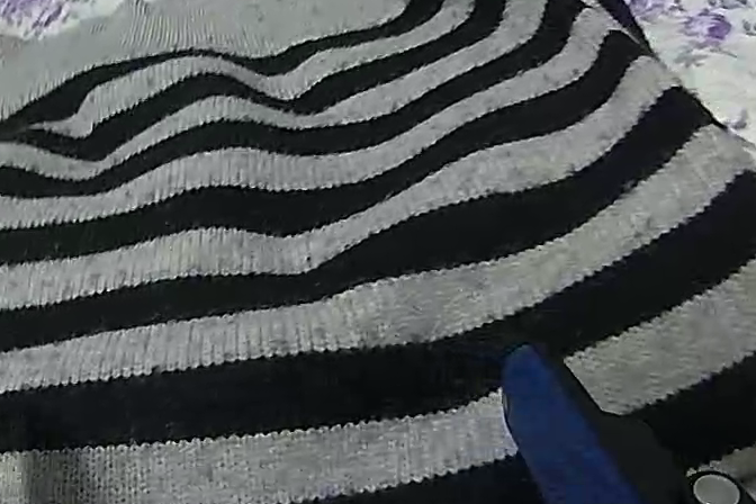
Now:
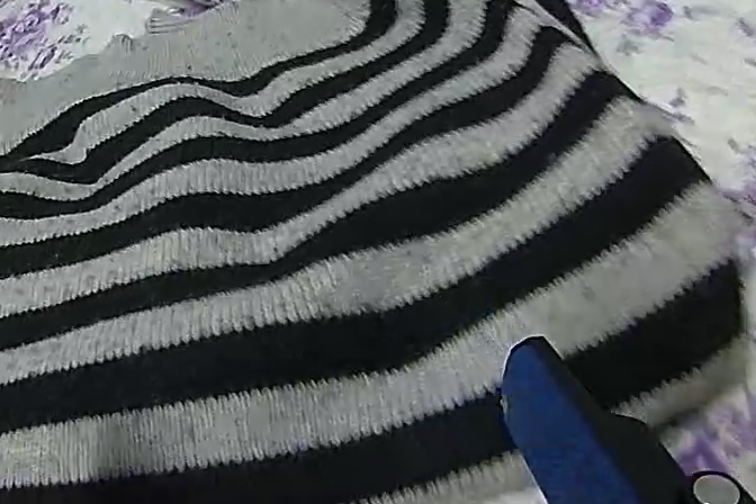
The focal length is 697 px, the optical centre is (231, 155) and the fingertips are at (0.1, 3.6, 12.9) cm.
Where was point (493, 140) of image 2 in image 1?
[557, 154]
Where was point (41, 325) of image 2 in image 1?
[36, 327]
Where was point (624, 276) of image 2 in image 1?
[703, 326]
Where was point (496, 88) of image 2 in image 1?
[558, 93]
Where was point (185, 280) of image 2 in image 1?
[204, 289]
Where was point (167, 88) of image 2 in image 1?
[186, 61]
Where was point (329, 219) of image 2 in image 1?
[371, 230]
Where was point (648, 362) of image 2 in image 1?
[721, 426]
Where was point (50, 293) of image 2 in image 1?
[47, 288]
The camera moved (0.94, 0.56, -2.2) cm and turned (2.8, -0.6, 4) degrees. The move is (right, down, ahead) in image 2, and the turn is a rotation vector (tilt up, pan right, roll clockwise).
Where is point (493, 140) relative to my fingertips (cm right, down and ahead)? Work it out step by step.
Match in image 1: (557, 154)
Lens distortion: too large to triangulate
Depth by eye ≈ 16.9 cm
Right of the camera ≈ 6.7 cm
Down from the camera ≈ -0.4 cm
From the fingertips = (right, down, depth) − fingertips = (6.7, -0.4, 16.9) − (0.1, 3.6, 12.9) = (6.6, -4.0, 4.0) cm
Between the fingers? no
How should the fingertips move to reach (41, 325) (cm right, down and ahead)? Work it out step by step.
Match in image 1: (36, 327)
Lens distortion: small
Without the rotation = (36, 327) rotated by (-2.8, 0.6, -4) degrees = (55, 376)
Parallax in y = 376 − 325 = 51 px
Pixels from centre = 376 − 155 = 221 px
Depth = (focal length × move down − pixels from centre × move ahead) / parallax = (697 × 0.56 − 221 × (-2.2)) / 51 = (390.32 − (-486.2)) / 51 = 876.52 / 51 = 17.2 cm
Right of the camera ≈ -4.9 cm
Down from the camera ≈ 4.4 cm
From the fingertips = (right, down, depth) − fingertips = (-4.9, 4.4, 17.2) − (0.1, 3.6, 12.9) = (-5.0, 0.8, 4.3) cm
Between the fingers? no
